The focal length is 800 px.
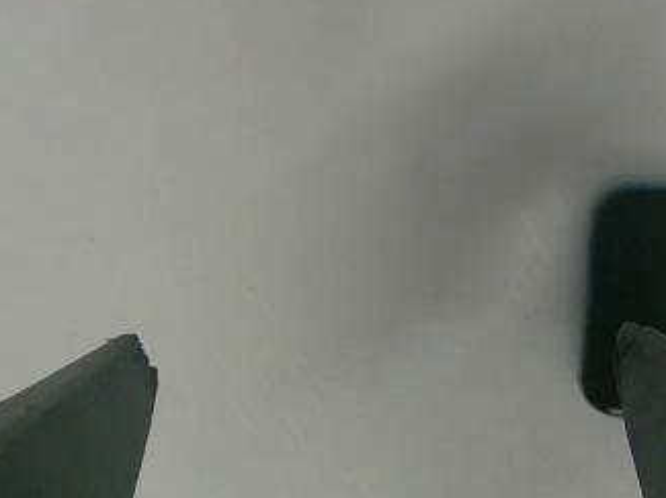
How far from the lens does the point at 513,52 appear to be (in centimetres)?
23.0

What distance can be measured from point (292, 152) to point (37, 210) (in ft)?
0.358

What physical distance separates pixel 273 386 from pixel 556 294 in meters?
0.105

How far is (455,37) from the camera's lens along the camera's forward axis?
0.775 feet

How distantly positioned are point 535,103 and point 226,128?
104mm

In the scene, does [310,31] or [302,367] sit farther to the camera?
[302,367]

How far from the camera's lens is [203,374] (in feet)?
0.963

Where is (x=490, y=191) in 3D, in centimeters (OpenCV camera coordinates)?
(4.8, -1.7, 24.0)

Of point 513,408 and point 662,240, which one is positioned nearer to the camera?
point 662,240

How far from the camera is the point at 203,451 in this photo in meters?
0.300

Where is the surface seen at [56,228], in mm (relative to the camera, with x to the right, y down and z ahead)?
(-103, -8, 308)

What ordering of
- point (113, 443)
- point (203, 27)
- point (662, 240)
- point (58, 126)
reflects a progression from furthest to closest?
point (58, 126)
point (203, 27)
point (662, 240)
point (113, 443)

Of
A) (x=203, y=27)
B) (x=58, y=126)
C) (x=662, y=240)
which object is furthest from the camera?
(x=58, y=126)

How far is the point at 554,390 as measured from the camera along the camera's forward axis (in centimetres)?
24.3

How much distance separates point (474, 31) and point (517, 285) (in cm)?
7.7

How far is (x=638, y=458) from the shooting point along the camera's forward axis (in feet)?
0.439

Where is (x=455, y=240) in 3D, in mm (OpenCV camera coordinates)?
(39, -3, 247)

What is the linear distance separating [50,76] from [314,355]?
5.49 inches

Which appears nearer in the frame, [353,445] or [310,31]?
[310,31]

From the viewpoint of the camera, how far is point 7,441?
96 mm

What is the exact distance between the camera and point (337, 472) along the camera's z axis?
27.9cm

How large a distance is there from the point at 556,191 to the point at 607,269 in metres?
0.027

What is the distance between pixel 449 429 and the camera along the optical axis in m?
0.259
